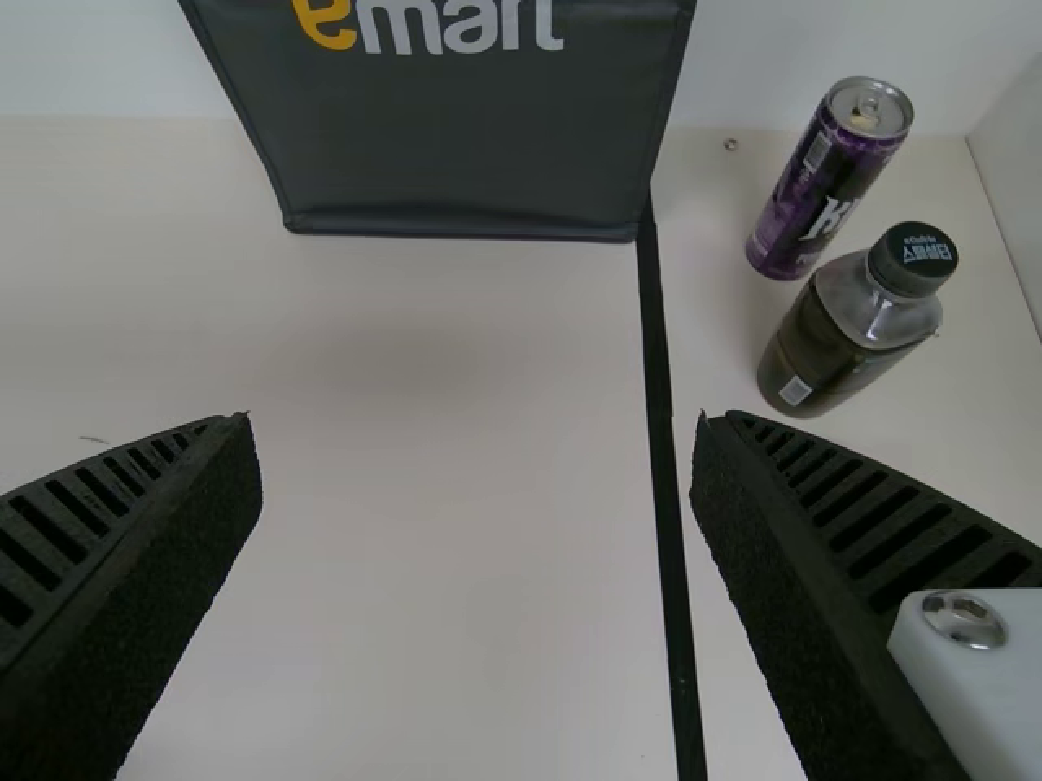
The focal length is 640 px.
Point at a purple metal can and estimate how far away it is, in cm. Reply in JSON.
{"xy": [858, 126], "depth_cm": 39.5}
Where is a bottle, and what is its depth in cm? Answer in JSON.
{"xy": [866, 308], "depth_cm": 36.0}
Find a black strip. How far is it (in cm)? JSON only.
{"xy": [653, 318], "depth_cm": 50.6}
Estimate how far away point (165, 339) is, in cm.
49.0
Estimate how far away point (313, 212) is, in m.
0.517
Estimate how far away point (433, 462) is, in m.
0.453
